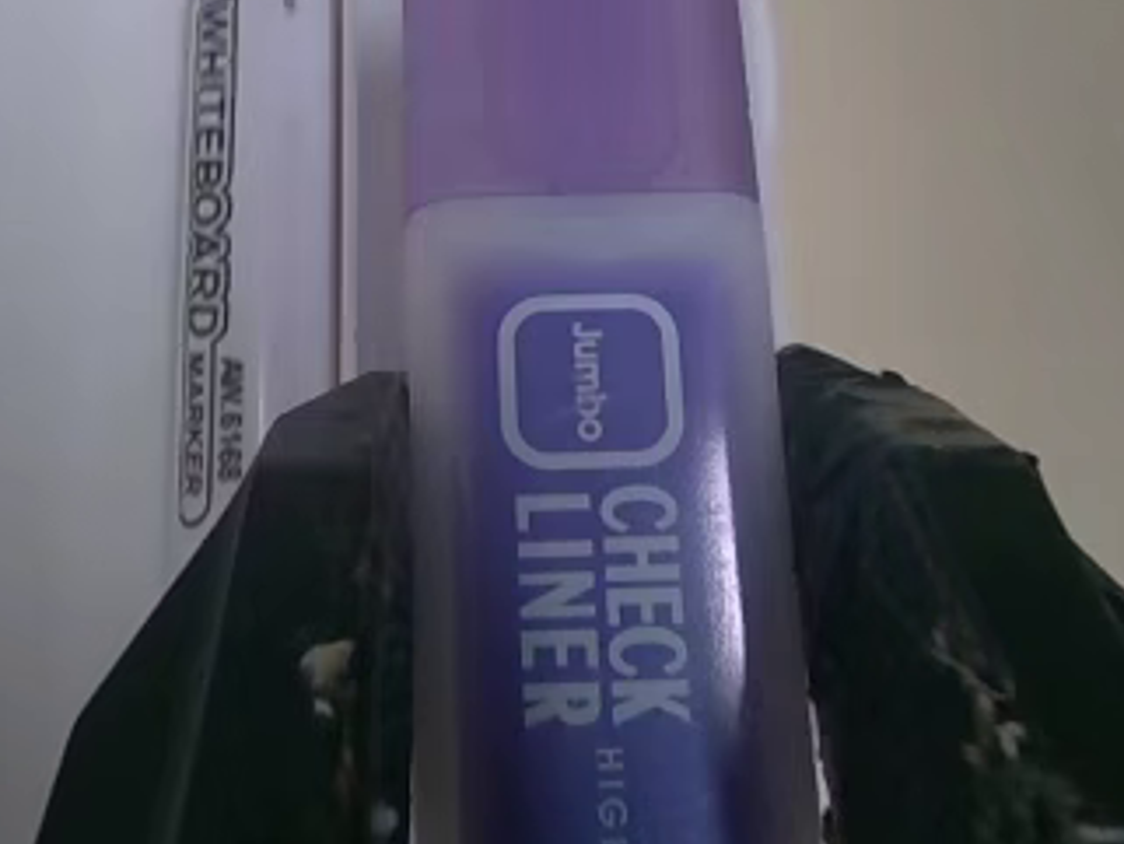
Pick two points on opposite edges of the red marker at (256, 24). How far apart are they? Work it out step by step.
Physical span ~ 1.4 cm
Edges: (189, 24), (332, 25)
Apparent span = sqrt((332 - 189)**2 + (25 - 24)**2) = 143 px
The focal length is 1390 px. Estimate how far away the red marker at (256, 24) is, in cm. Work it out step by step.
Distance from the camera = focal length * physical span / apparent span = 1390 * 1.4 / 143 = 13.6 cm
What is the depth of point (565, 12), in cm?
9.4
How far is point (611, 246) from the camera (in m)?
0.087
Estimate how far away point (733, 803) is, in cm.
7.7
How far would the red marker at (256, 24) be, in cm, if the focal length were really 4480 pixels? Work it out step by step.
Distance from the camera = focal length * physical span / apparent span = 4480 * 1.4 / 143 = 43.9 cm
